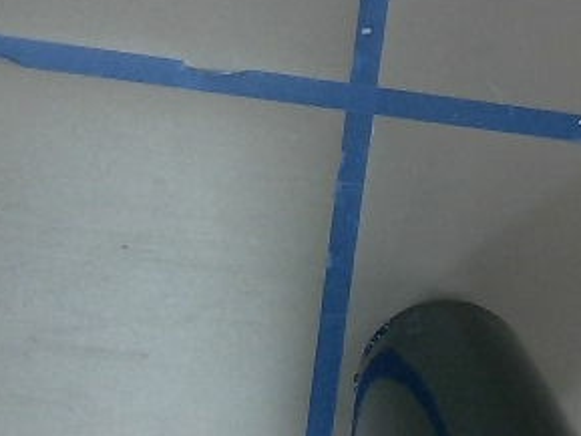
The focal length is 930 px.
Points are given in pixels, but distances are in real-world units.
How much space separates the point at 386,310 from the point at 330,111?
7.6 cm

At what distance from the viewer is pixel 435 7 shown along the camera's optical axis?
331 millimetres

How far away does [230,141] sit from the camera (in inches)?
13.57

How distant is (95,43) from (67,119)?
2.9 cm

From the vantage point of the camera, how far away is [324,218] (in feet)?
1.13

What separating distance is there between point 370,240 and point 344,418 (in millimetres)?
70

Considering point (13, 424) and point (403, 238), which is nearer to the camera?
point (403, 238)

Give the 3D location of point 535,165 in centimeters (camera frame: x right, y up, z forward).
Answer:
(8.9, 1.9, 33.4)

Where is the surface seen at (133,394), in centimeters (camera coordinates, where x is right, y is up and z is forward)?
(-5.9, -6.7, 36.1)

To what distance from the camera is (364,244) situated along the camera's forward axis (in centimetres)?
34.4

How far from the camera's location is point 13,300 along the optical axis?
1.184 feet

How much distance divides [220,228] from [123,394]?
75mm

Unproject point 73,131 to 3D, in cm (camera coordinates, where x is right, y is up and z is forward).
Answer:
(-7.7, 3.1, 35.0)

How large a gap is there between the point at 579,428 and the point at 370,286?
9.8 cm

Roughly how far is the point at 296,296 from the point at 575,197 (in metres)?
0.11

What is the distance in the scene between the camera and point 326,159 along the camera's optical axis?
34.2 cm

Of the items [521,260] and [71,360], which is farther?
[71,360]

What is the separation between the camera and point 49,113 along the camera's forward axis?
13.80 inches

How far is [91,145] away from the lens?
35.0cm

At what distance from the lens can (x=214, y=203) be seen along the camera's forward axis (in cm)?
34.8

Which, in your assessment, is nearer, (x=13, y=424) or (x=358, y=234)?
(x=358, y=234)
